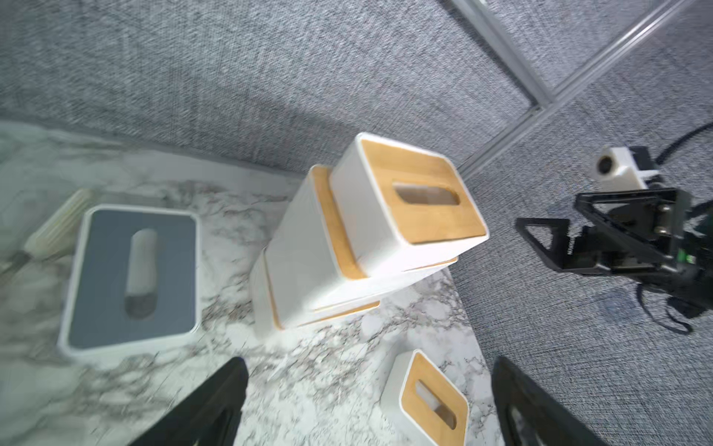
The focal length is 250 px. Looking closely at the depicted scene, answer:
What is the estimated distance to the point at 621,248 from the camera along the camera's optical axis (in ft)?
0.854

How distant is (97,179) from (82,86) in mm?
146

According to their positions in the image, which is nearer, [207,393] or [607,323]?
[207,393]

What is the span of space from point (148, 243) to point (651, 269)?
0.602 meters

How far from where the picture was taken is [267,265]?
38.2 cm

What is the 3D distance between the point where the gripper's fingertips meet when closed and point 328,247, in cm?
14.9

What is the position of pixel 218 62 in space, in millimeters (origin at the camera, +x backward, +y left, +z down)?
(-418, 247, -260)

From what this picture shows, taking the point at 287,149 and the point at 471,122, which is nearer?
the point at 287,149

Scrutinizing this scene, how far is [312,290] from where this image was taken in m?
0.268

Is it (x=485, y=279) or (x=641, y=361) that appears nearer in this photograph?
(x=641, y=361)

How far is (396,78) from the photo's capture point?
1.758ft

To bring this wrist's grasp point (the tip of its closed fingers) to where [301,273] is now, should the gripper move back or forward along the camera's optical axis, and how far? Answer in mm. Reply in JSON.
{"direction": "forward", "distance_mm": 190}

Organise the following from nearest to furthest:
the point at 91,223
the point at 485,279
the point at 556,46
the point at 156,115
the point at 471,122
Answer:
the point at 91,223 → the point at 156,115 → the point at 556,46 → the point at 471,122 → the point at 485,279

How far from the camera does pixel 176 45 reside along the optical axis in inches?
15.18

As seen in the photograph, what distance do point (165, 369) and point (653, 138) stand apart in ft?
3.309

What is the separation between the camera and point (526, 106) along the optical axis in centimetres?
70.6

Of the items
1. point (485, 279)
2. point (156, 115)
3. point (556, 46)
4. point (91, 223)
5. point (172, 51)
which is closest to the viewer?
point (91, 223)

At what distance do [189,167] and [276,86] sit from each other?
0.726ft

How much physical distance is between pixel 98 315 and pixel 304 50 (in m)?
0.462

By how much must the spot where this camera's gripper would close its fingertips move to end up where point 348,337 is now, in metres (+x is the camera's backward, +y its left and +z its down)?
(-0.416, 0.032, 0.161)

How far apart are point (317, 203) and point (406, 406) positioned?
403mm

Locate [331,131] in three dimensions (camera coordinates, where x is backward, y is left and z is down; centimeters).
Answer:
(-60.4, 7.9, -21.9)

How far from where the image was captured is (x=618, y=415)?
56.5cm

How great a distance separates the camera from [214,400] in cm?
7.5

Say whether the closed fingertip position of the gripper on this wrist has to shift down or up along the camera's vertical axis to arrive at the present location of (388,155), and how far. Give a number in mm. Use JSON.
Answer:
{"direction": "up", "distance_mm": 119}

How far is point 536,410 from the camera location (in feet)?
0.226

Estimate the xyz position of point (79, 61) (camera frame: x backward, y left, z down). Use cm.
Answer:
(-37.0, 42.4, -23.2)
